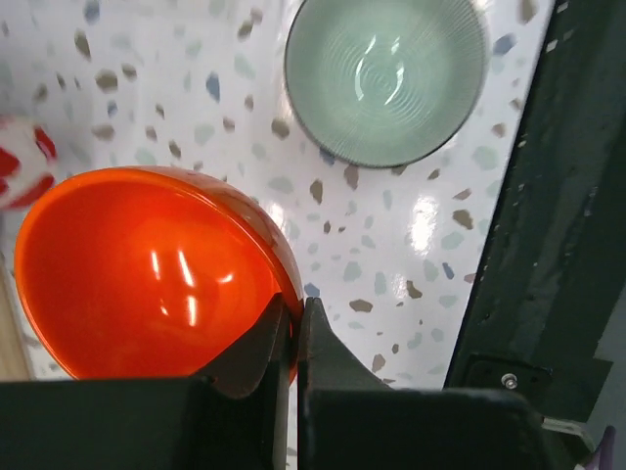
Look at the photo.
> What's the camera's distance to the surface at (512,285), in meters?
Roughly 0.318m from the viewpoint.
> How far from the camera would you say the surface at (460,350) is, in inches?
Looks like 13.5in.
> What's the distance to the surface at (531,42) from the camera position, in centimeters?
Maybe 26.5cm.
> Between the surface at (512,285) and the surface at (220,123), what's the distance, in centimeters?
27.4cm or so.
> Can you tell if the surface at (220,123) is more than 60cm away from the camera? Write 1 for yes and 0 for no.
0
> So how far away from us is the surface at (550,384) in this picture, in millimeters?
Depth: 339mm.
